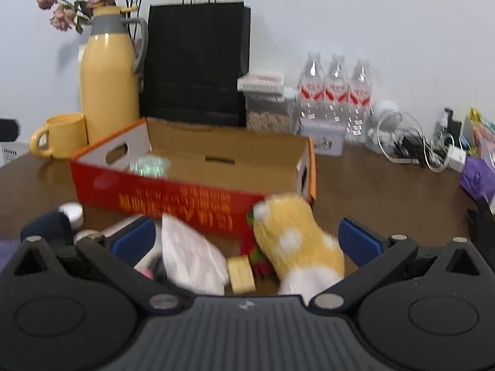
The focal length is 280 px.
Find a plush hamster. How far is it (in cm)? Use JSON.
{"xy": [307, 257], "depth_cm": 21.7}
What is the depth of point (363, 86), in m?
0.650
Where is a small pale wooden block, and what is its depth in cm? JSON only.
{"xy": [239, 269], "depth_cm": 25.4}
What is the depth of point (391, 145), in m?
0.678
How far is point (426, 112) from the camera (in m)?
0.675
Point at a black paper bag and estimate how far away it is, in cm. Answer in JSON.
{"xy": [198, 53], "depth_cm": 62.7}
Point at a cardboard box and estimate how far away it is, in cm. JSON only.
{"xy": [221, 170], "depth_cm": 50.7}
